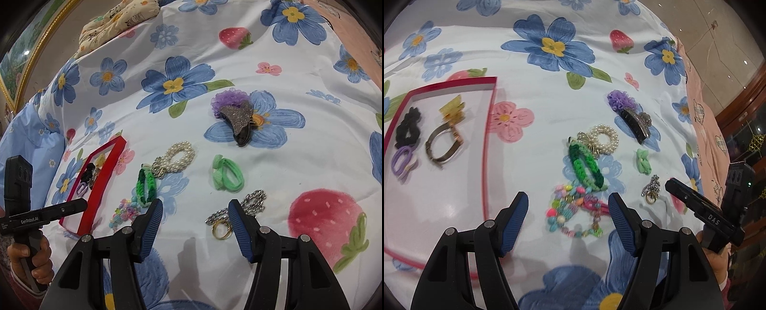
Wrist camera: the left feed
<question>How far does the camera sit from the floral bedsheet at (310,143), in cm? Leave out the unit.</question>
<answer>16.4</answer>
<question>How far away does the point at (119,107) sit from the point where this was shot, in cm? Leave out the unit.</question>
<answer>51.0</answer>
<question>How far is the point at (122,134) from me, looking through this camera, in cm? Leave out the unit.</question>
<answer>40.7</answer>
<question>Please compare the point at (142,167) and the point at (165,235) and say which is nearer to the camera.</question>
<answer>point at (165,235)</answer>
